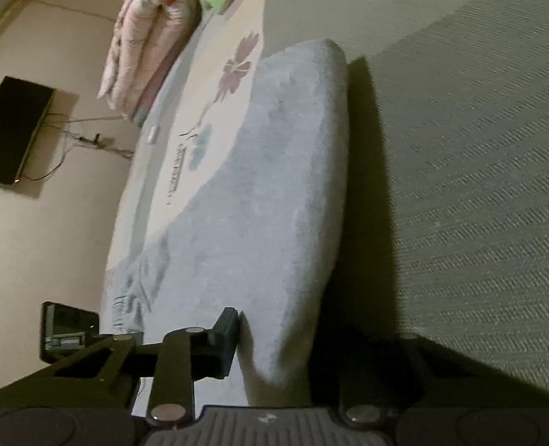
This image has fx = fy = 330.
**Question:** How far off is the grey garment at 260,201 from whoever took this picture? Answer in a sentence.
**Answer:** The grey garment at 260,201 appears at a camera distance of 0.146 m.

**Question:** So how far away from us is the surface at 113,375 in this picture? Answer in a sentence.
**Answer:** From the viewpoint of this photo, the surface at 113,375 is 0.064 m away.

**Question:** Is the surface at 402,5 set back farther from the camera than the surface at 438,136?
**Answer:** yes

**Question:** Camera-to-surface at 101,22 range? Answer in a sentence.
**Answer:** From the lens, the surface at 101,22 is about 1.988 m away.

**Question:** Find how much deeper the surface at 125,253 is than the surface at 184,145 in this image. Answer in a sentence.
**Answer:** Seen from the camera, the surface at 125,253 lies further off than the surface at 184,145 by about 0.298 m.

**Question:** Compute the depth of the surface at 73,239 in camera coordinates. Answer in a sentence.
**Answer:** In this image, the depth of the surface at 73,239 is roughly 1.648 m.

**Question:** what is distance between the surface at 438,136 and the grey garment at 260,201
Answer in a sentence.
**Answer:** The distance separating the surface at 438,136 and the grey garment at 260,201 is roughly 0.079 m.

